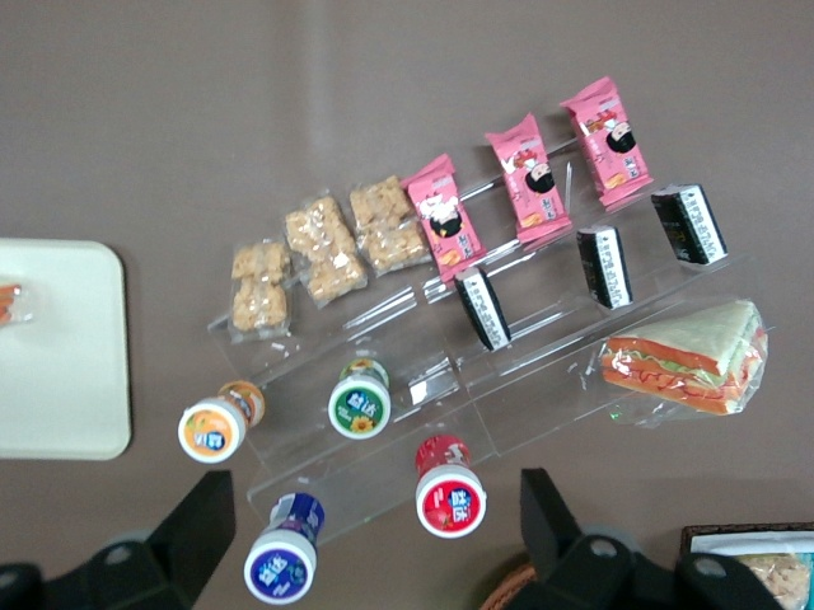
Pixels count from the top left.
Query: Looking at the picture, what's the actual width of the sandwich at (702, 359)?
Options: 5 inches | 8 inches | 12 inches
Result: 5 inches
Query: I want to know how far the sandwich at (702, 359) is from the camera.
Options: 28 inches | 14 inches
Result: 14 inches
